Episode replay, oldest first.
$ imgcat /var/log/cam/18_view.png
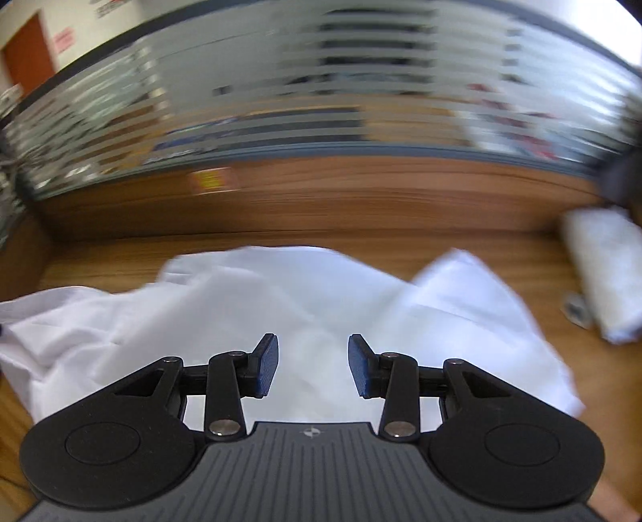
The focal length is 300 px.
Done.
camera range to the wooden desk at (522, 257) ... 36 cm.
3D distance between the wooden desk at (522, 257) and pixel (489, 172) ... 14 cm.
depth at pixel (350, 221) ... 39 cm.
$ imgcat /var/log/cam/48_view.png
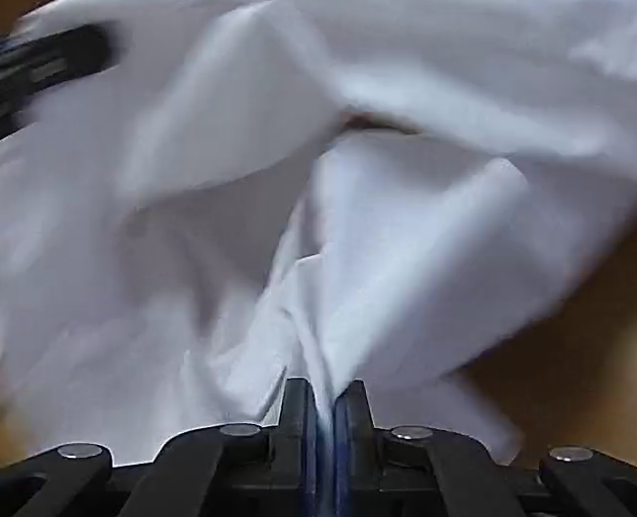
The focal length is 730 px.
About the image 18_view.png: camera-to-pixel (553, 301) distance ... 32 cm.
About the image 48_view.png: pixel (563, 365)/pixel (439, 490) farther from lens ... Pixel (563, 365).
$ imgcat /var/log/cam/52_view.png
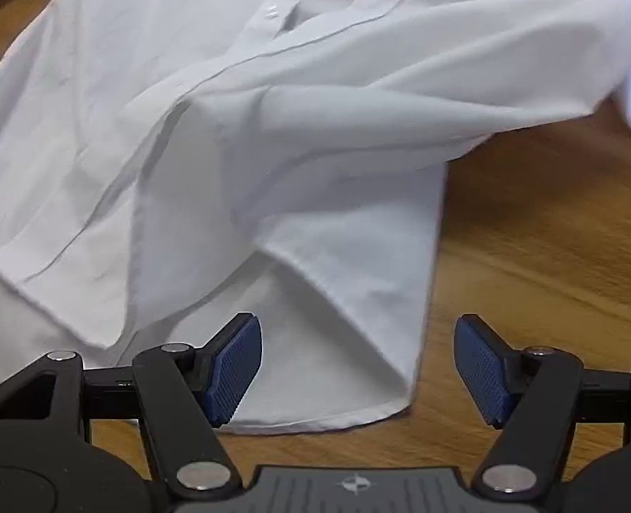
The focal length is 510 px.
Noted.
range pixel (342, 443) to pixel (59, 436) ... 18 cm.
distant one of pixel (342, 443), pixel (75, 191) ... Pixel (75, 191).
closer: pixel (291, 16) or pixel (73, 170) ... Pixel (73, 170).
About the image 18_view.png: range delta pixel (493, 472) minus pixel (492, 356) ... -25 cm.
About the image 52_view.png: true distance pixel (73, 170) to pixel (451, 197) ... 22 cm.
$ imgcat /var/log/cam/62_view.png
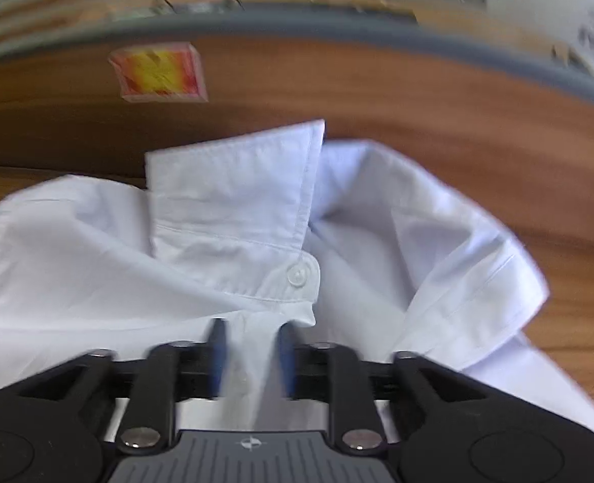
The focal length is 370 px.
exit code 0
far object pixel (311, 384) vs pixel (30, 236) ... Pixel (30, 236).
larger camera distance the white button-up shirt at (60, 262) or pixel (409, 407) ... The white button-up shirt at (60, 262).
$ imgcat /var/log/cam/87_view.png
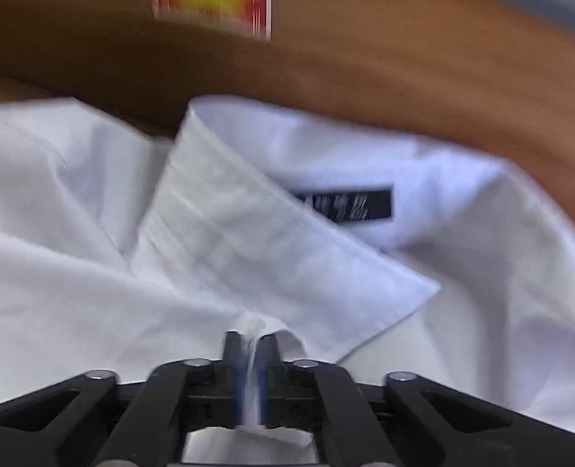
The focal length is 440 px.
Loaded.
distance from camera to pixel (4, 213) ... 17 cm.
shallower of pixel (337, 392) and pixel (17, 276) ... Pixel (337, 392).
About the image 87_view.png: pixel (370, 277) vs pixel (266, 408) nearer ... Pixel (266, 408).
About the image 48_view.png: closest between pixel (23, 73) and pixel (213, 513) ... Pixel (213, 513).
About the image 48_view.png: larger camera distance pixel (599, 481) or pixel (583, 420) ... Pixel (583, 420).
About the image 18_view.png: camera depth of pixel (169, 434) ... 5 cm.
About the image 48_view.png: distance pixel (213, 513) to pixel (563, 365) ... 17 cm.
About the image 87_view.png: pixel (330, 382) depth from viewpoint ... 8 cm.
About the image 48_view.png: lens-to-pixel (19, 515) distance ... 7 cm.
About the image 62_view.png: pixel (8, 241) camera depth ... 14 cm.
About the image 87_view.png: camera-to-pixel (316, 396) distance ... 8 cm.
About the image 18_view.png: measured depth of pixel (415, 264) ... 38 cm.
